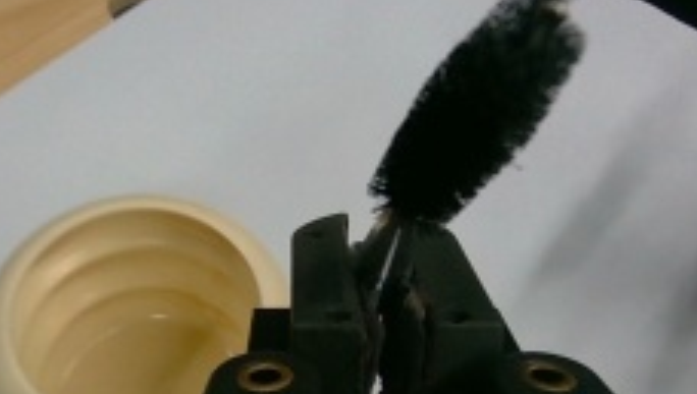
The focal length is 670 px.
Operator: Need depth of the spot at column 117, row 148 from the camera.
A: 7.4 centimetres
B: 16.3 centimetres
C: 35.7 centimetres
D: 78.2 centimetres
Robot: C: 35.7 centimetres
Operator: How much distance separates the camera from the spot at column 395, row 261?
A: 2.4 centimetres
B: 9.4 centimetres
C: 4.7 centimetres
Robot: B: 9.4 centimetres
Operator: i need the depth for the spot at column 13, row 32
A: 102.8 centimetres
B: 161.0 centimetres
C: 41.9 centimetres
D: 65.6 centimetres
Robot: C: 41.9 centimetres
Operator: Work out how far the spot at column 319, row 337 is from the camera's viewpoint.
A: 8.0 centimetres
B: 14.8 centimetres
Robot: A: 8.0 centimetres
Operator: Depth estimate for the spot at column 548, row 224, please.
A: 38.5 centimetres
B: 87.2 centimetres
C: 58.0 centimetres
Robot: A: 38.5 centimetres
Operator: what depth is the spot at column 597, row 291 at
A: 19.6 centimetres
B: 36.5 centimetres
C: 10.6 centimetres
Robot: B: 36.5 centimetres
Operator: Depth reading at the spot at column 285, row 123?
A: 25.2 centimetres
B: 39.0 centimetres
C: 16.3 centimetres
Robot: B: 39.0 centimetres
